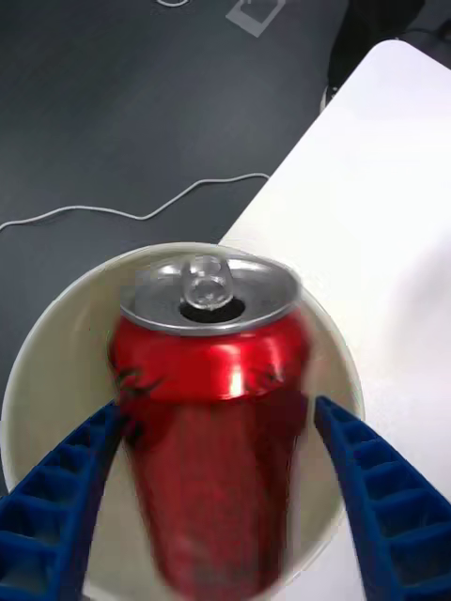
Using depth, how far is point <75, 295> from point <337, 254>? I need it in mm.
333

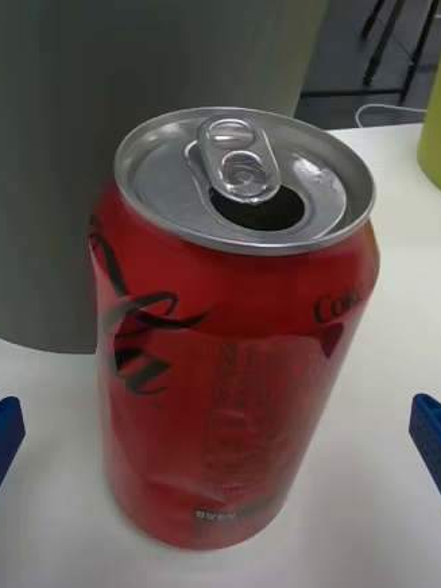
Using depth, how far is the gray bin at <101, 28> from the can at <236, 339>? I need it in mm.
86

